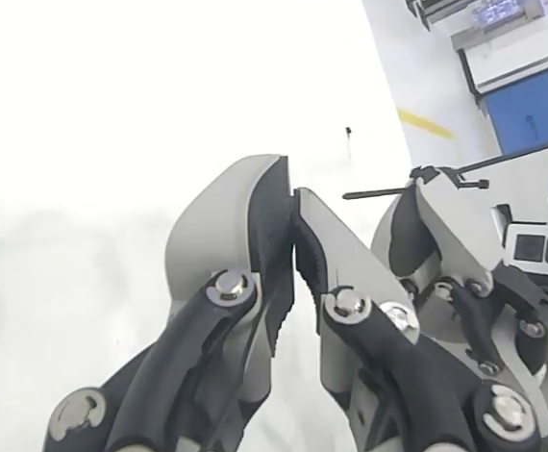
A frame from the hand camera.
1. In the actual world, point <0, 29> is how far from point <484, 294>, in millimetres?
237 millimetres.
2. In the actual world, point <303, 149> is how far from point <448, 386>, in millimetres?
343 millimetres.
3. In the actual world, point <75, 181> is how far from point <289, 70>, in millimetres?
267 millimetres.
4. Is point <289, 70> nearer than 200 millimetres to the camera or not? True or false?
False.
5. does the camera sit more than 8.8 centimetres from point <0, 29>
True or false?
True.
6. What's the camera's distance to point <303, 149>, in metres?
0.405 metres.
